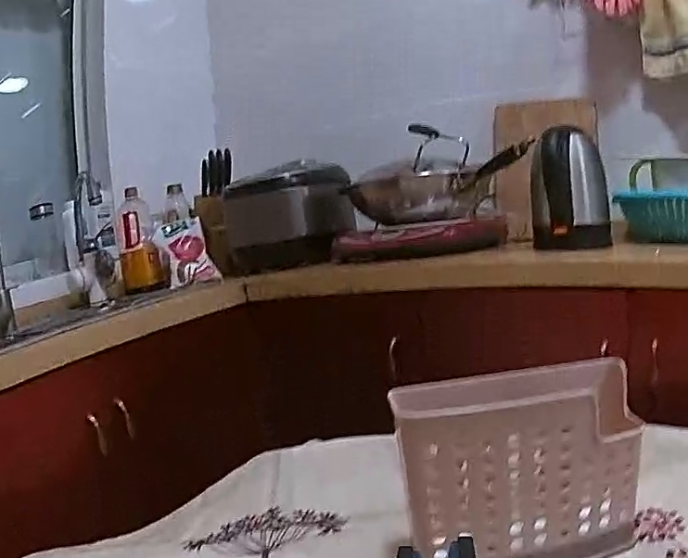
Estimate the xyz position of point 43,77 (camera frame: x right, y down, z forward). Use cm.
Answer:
(-94.3, -68.1, 153.0)

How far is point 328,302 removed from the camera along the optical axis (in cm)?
105.5

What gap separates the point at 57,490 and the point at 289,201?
0.765 m

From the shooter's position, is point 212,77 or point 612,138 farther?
point 212,77

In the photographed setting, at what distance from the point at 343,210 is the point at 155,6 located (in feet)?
3.495

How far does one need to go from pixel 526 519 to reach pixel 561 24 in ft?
4.287

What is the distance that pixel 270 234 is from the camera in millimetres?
1262

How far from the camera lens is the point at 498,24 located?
4.486 ft

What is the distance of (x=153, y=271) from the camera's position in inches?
54.27

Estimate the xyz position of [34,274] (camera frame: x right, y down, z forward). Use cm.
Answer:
(-88.0, -6.2, 145.6)

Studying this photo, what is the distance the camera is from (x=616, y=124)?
4.097 feet

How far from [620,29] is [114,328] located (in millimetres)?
1288

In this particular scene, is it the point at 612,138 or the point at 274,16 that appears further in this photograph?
the point at 274,16

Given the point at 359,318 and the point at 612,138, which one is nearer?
the point at 359,318

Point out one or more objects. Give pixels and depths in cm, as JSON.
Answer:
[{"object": "red cabinet counter", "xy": [522, 279], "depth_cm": 84.4}, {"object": "pink perforated utensil holder", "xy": [516, 475], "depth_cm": 36.6}]

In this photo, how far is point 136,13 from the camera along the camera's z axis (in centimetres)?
161.4

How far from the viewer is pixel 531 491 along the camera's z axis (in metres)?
0.365

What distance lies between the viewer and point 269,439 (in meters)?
1.181
